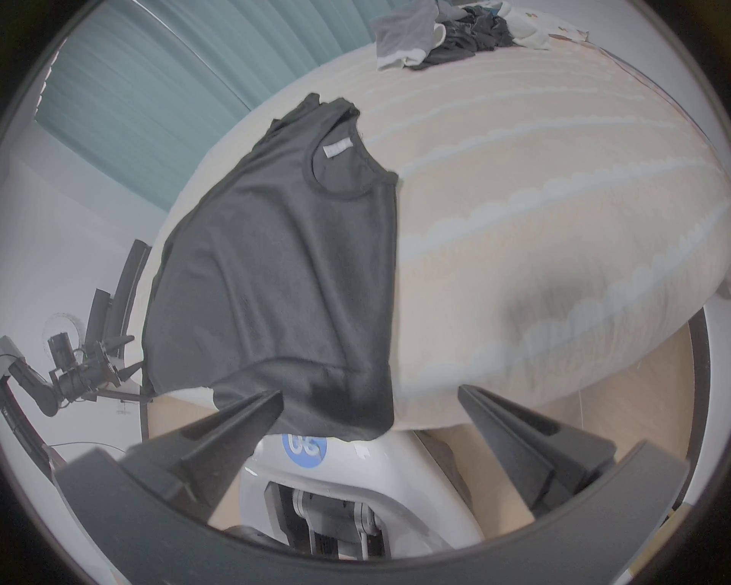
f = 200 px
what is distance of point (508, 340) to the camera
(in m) Looks like 0.086 m.
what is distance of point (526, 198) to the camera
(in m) Looks like 0.098 m.
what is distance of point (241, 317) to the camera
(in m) Looks like 0.162 m.
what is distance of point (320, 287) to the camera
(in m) Looks like 0.137 m.
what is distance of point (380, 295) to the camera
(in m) Looks like 0.116 m.
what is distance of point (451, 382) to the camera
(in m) Looks like 0.094 m.
